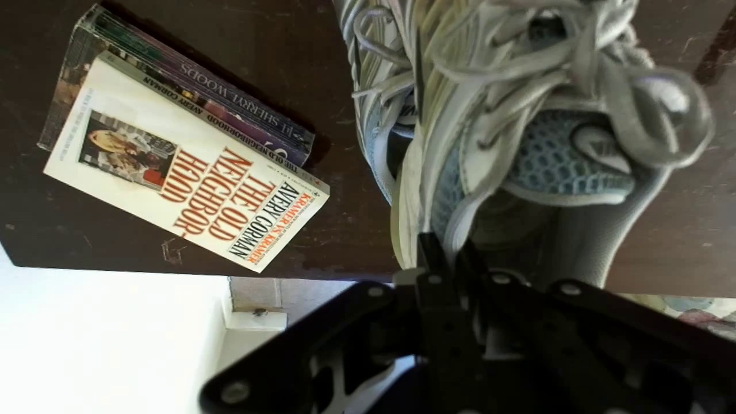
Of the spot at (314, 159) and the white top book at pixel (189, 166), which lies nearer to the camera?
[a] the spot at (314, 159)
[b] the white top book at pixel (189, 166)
[b] the white top book at pixel (189, 166)
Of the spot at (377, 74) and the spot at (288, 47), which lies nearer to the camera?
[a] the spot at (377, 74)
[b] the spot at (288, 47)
[a] the spot at (377, 74)
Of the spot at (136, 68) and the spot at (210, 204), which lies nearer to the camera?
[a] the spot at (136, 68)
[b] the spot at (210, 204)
[a] the spot at (136, 68)
